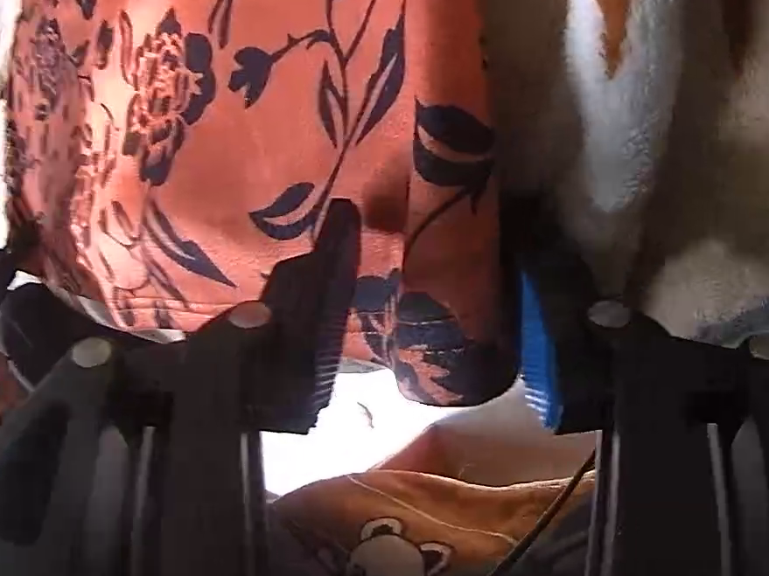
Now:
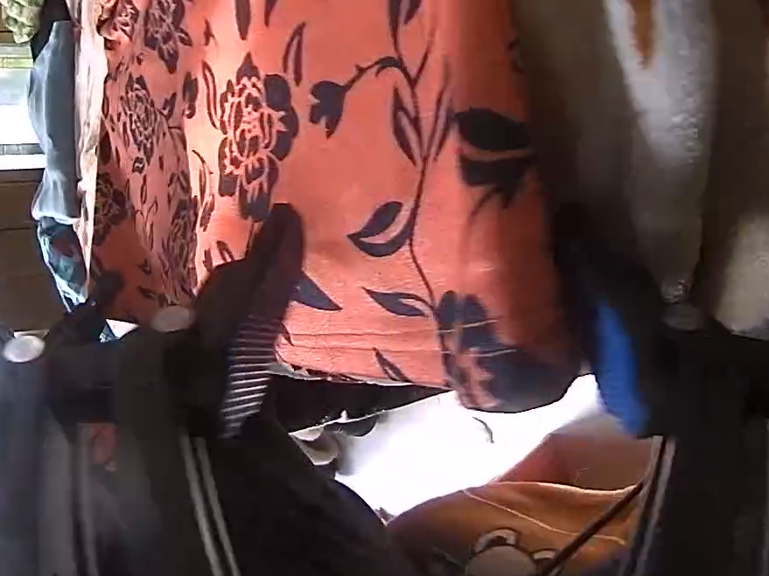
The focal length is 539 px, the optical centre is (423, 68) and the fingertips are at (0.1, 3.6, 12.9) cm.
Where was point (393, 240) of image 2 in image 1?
[297, 223]
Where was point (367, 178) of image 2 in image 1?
[282, 155]
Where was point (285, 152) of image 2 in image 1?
[196, 116]
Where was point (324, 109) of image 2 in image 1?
[246, 77]
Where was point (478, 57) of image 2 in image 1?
[452, 50]
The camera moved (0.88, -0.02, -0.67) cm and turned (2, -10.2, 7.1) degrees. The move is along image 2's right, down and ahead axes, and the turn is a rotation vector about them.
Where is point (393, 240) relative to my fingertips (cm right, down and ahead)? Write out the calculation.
Same point in image 1: (297, 223)
Lens distortion: too large to triangulate
Depth ~ 15.0 cm
Right of the camera ~ -0.9 cm
Down from the camera ~ 5.0 cm
Offset = (right, down, depth) - fingertips = (-0.9, 5.0, 15.0) - (0.1, 3.6, 12.9) = (-1.0, 1.4, 2.1) cm
Would closing now pinch that exact spot? no
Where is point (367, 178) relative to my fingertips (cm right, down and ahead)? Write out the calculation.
Same point in image 1: (282, 155)
Lens distortion: too large to triangulate
Depth ~ 16.2 cm
Right of the camera = (x - centre x) * depth / focal length = (367 - 423) * 16.2 / 539 = -1.7 cm
Down from the camera = (y - centre y) * depth / focal length = (178 - 68) * 16.2 / 539 = 3.3 cm
Offset = (right, down, depth) - fingertips = (-1.7, 3.3, 16.2) - (0.1, 3.6, 12.9) = (-1.8, -0.3, 3.3) cm
Would closing now pinch that exact spot? no
